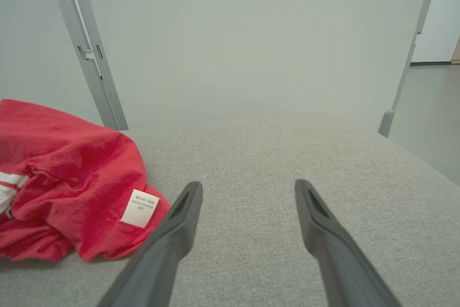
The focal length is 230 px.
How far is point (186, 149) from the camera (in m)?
0.367
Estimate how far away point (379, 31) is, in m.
0.715
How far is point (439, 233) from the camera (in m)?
0.231
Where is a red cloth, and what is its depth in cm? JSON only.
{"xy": [77, 158], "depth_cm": 21.4}
